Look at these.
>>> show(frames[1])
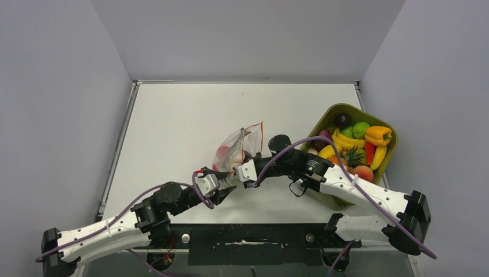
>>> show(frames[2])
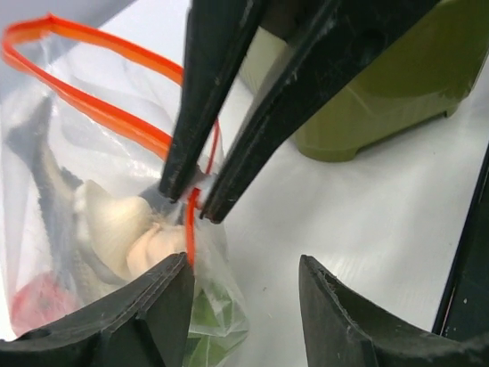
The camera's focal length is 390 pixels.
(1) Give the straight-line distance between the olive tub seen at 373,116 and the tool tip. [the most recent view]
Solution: It measures 29.7 cm.
